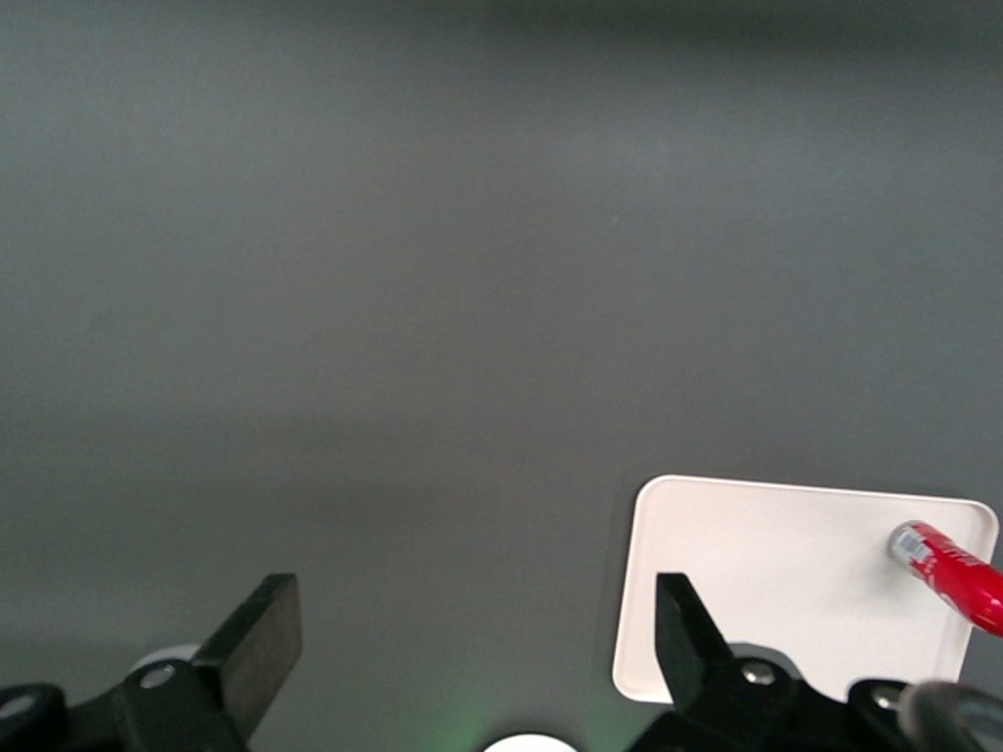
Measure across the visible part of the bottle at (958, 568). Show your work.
True size ≈ 4.8 cm
Endpoints: (940, 596), (968, 553)
Size in the image = √((968 − 940)² + (596 − 553)²) = 51 px
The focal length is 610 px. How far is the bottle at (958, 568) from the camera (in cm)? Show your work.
Distance from the camera = focal length × true size / size in the image = 610 × 4.8 / 51 = 57.4 cm
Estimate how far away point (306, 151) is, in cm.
55.7
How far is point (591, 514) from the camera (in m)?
0.628
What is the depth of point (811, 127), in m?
0.553
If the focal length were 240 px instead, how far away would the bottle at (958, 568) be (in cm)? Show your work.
Distance from the camera = focal length × true size / size in the image = 240 × 4.8 / 51 = 22.6 cm
